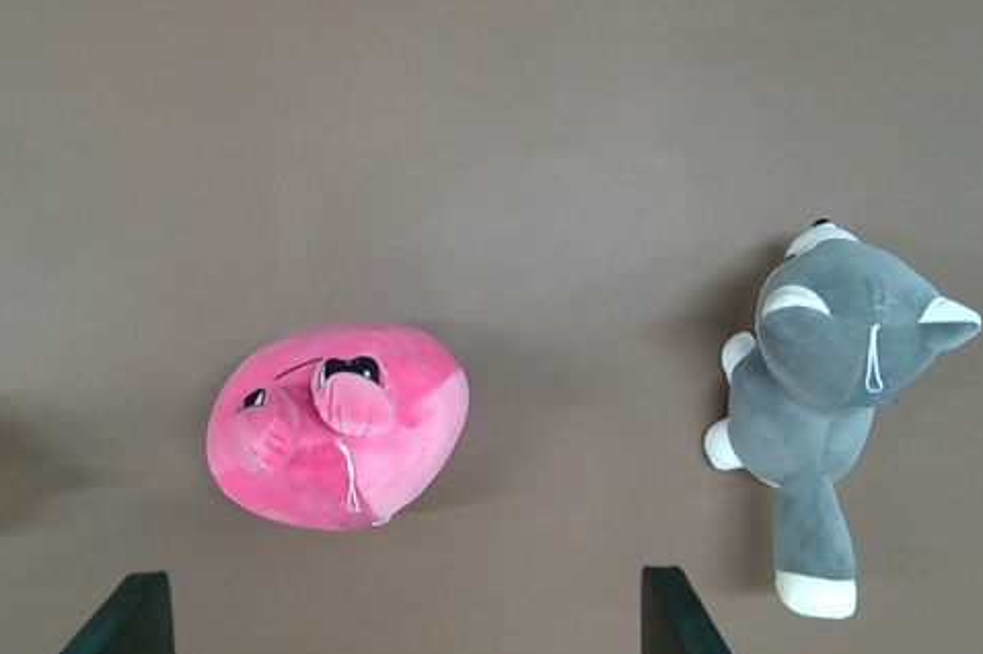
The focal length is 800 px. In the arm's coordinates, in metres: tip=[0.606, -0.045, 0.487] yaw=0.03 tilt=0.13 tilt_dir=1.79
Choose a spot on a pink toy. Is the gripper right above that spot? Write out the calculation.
Pink toy: pixel (338, 422)
Spot straight below the gripper: (453, 383)
Offset right in the image ~ -0.066 m
Offset up in the image ~ -0.014 m
Image right, in the arm's axes = (cos(yaw), sin(yaw)) = (cos(0.03), sin(0.03)) = (1.000, 0.030)
Image up, in the arm's axes = (-sin(yaw), cos(yaw)) = (-0.030, 1.000)
Move = offset right * image right + offset up * image up = -0.066 * (1.000, 0.030) + (-0.014) * (-0.030, 1.000) = (-0.066, -0.016) m
New position = tip + move = (0.606, -0.045) + (-0.066, -0.016) = (0.540, -0.061) m
Distance to move = sqrt((-0.066)**2 + (-0.016)**2) = 0.068 m
Lined up (within 0.02 m)? 0.068 >= 0.02, so no
